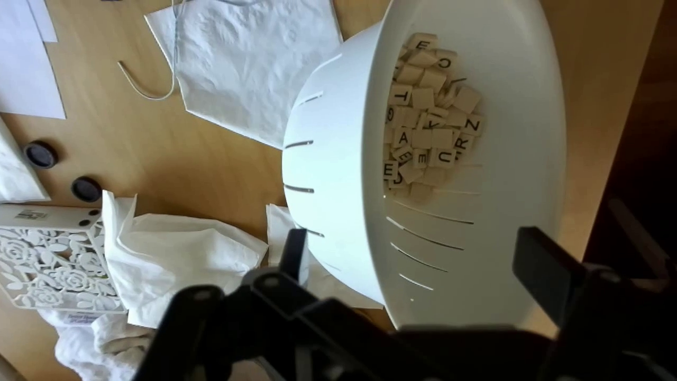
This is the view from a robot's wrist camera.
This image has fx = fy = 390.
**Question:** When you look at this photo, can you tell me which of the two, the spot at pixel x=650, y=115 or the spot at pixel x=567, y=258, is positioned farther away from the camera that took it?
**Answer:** spot at pixel x=650, y=115

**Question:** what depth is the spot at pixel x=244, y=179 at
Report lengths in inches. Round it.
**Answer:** 17

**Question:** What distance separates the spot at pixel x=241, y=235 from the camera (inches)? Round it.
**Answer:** 18

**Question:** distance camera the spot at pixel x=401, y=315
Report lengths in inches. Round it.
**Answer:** 7

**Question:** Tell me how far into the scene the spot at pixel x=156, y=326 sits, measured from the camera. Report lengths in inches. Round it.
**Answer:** 18

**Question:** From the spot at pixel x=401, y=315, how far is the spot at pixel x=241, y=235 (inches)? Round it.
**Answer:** 13

